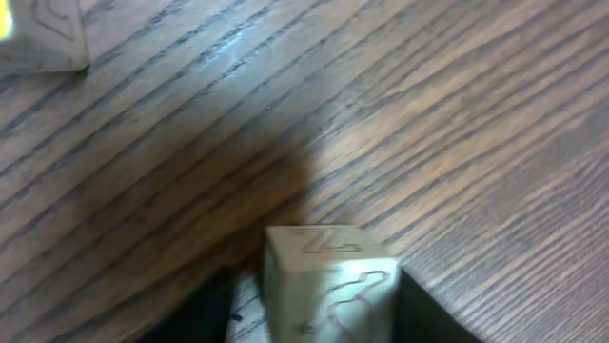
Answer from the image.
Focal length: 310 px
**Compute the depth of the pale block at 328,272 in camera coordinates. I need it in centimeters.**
It's 7.9 cm away.

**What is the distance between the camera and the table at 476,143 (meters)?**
Roughly 0.115 m from the viewpoint.

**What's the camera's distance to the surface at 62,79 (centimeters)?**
It's roughly 8.2 cm from the lens.

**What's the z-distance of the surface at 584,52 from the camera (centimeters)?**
About 12.0 cm.

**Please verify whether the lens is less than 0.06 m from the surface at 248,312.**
Nope.

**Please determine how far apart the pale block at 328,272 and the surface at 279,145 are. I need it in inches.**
I'd say 1.6 in.

